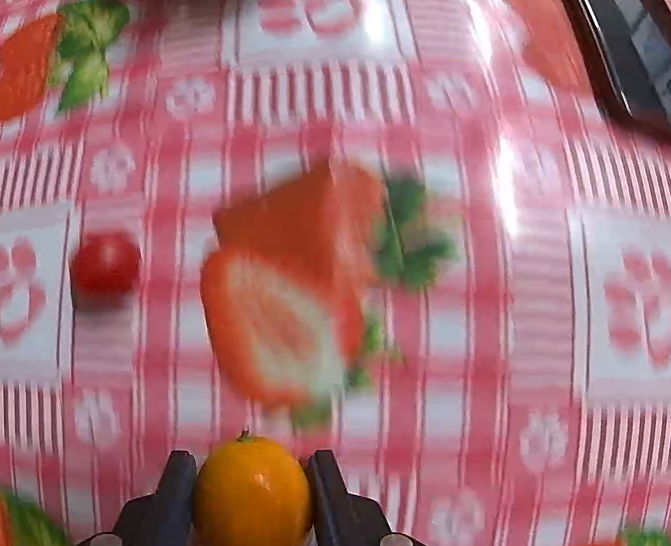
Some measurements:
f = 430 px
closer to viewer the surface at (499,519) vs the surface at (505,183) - The surface at (499,519).
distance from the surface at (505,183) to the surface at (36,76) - 218 millimeters.
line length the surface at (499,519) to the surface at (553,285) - 84 millimeters.
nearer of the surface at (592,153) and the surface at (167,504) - The surface at (167,504).
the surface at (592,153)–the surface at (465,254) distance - 79 millimeters.
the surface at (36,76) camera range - 165 millimeters.
